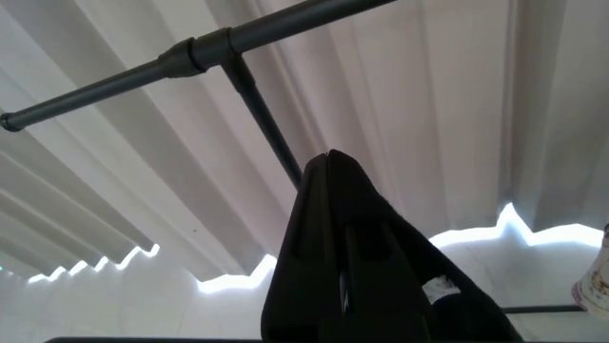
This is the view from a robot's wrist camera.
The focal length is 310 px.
Input: Nearer to camera: the point at (545,322), or the point at (85,309)?
Output: the point at (545,322)
Input: Nearer to camera: the point at (165,306), or the point at (521,312)?
Output: the point at (521,312)
Input: How far does the point at (519,288) lie from the point of view of this shot?
Output: 103.3 centimeters
